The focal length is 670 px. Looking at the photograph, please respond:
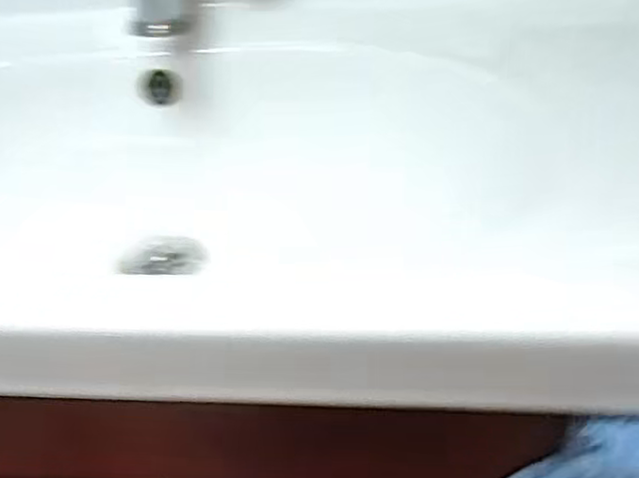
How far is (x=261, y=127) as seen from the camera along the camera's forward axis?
52.3 centimetres

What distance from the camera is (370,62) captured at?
1.664ft

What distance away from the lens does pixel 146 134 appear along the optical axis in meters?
0.526

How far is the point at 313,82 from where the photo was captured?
1.688ft

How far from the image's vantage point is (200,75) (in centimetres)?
52.5

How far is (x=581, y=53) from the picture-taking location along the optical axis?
47.1 centimetres

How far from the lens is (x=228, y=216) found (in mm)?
528

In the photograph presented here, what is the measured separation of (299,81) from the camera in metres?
0.515

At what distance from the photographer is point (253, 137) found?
0.524 m
